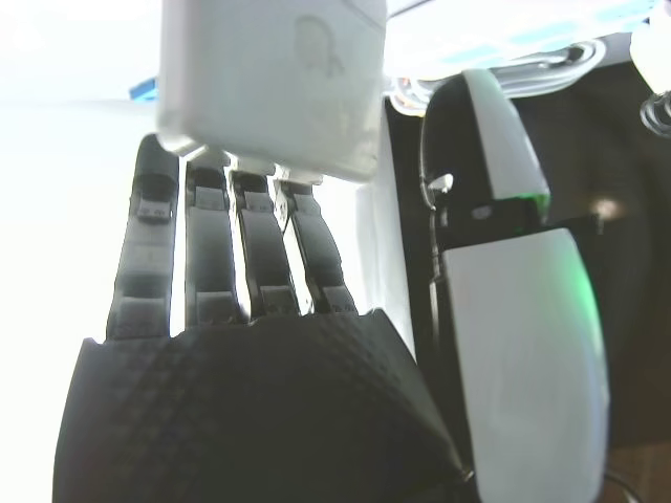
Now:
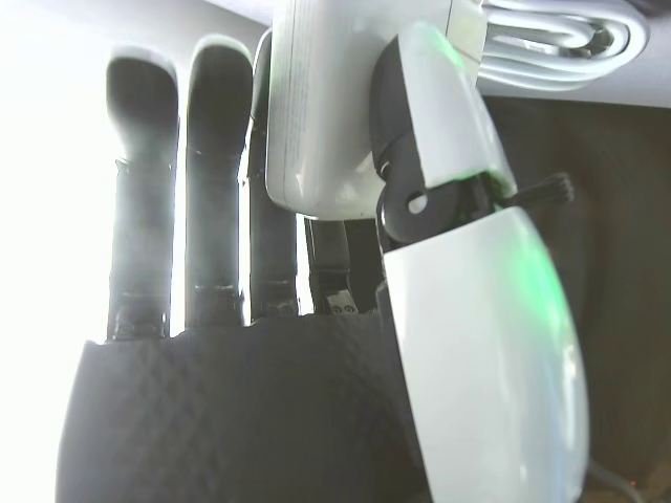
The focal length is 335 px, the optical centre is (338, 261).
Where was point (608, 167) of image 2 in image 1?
[632, 117]
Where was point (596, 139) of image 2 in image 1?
[613, 98]
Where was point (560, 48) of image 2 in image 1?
[548, 64]
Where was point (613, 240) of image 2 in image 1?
[657, 180]
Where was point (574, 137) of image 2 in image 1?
[592, 101]
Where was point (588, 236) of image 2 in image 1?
[631, 183]
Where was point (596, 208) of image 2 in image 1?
[631, 156]
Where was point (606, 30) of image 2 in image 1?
[577, 46]
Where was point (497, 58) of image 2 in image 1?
[505, 83]
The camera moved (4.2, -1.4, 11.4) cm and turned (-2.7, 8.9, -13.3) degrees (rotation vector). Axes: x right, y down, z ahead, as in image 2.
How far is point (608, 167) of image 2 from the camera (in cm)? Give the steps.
Same point in image 1: (632, 117)
Lens distortion: too large to triangulate
Depth by eye ≈ 52.4 cm
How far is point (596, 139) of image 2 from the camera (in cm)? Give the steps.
Same point in image 1: (613, 98)
Lens distortion: too large to triangulate
Depth by eye ≈ 52.2 cm
